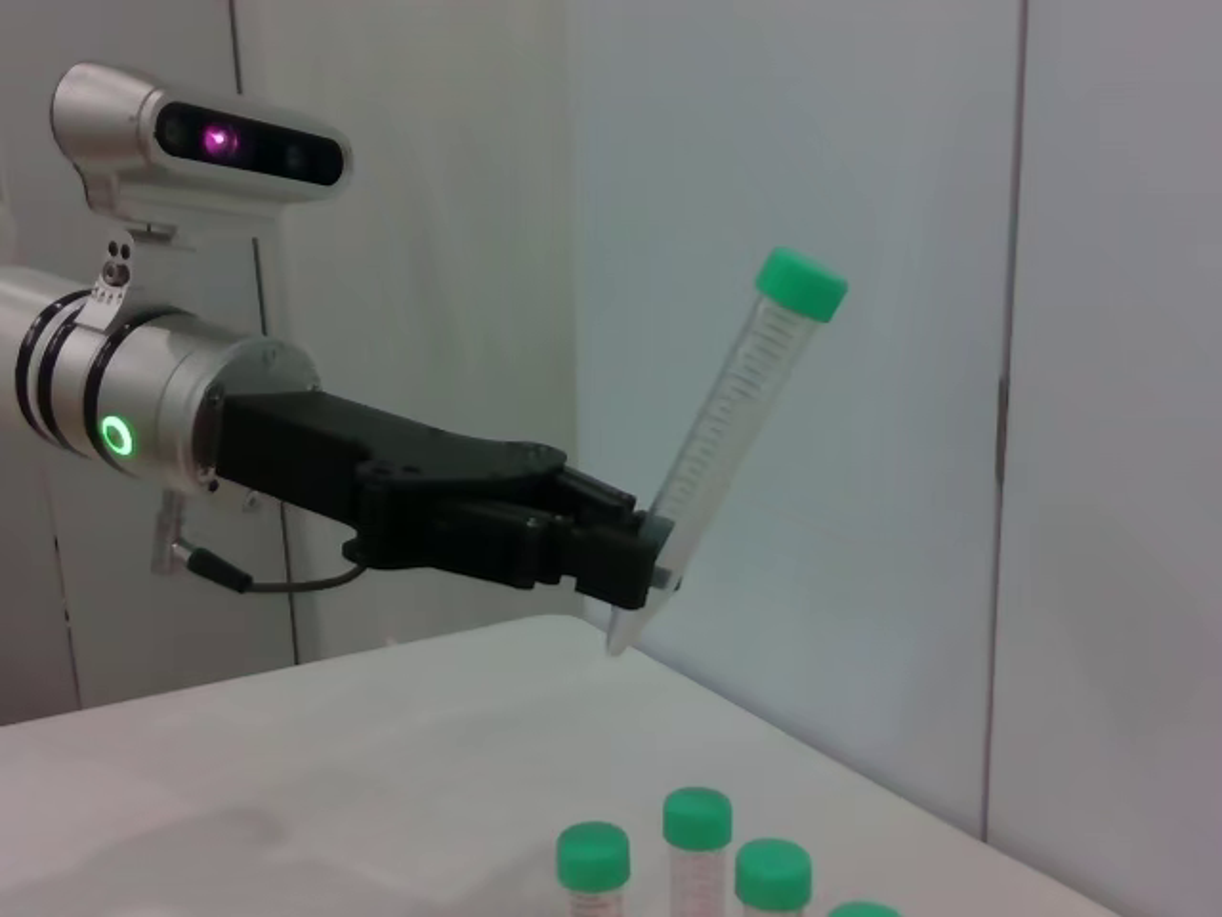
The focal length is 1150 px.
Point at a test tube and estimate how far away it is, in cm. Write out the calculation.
Location: (697, 816)
Opposite edges: (671, 852), (724, 852)
Size in pixels = 724 − 671 = 53 px
True size ≈ 1.6 cm
Depth = focal length × true size ÷ size in pixels = 1150 × 1.6 ÷ 53 = 34.7 cm
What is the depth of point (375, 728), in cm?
72.3
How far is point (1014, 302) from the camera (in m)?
0.530
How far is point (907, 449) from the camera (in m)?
0.598
